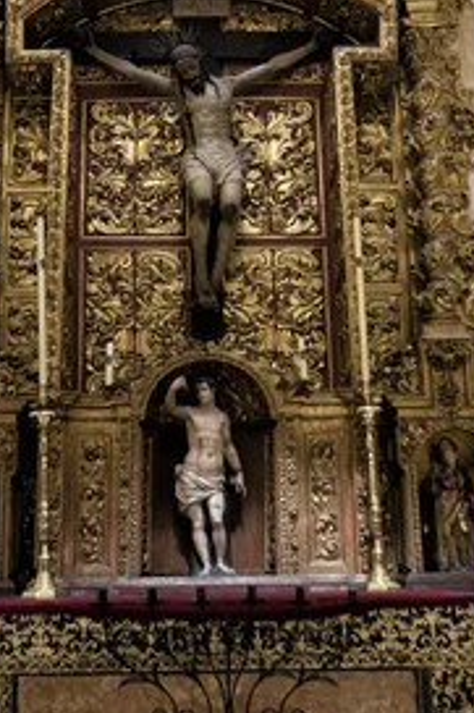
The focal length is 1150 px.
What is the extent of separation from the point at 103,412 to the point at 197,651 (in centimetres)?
201

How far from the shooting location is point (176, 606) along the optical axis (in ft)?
14.7

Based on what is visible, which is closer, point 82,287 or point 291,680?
point 291,680

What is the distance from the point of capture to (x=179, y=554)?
646 centimetres

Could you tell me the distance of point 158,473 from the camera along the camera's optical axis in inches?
258

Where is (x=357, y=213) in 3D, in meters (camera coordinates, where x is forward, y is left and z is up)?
(6.40, -0.67, 0.80)

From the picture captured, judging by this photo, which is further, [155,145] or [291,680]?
[155,145]

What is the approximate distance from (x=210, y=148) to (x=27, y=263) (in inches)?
48.8

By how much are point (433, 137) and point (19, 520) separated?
3179 mm

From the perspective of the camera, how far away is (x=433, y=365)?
20.8 ft

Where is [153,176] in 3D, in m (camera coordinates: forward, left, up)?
(6.83, 0.50, 1.08)

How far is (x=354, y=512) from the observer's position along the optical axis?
6389mm

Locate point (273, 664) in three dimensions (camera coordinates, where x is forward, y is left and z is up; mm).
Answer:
(4634, -138, -1180)

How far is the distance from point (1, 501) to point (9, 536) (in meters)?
0.18

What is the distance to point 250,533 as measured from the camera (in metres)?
6.53

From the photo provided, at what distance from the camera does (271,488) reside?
6.44 metres

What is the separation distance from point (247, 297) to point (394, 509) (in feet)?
4.67

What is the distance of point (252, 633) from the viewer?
4.67m

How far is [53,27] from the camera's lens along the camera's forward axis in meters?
6.82

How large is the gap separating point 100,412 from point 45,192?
1.32 metres

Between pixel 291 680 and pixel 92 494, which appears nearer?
pixel 291 680
